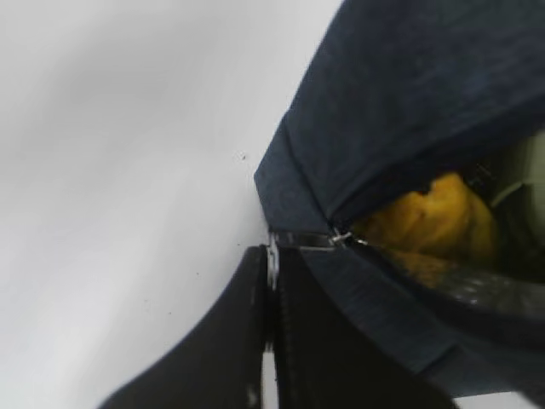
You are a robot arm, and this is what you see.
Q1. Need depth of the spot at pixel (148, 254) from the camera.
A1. 0.217 meters

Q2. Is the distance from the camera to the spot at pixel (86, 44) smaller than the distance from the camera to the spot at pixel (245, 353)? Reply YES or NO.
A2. NO

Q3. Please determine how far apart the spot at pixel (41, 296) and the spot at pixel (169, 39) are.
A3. 0.176 meters

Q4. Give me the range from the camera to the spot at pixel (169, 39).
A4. 0.281 meters

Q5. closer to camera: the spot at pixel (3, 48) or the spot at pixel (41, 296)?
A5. the spot at pixel (41, 296)

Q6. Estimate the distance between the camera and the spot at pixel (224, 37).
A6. 0.287 meters

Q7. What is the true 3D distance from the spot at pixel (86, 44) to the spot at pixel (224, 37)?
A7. 0.089 meters

